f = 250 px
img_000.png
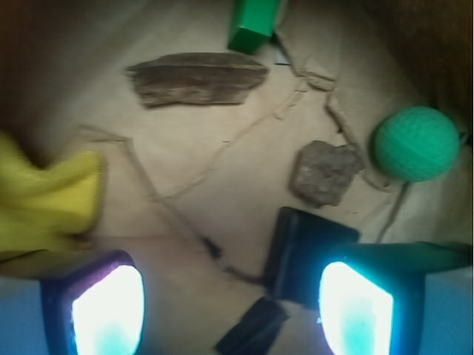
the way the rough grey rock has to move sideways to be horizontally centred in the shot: left.
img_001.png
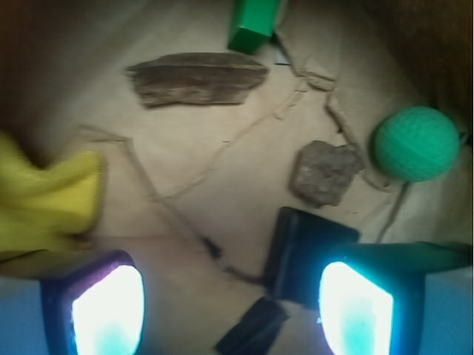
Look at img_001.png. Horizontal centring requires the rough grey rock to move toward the left.
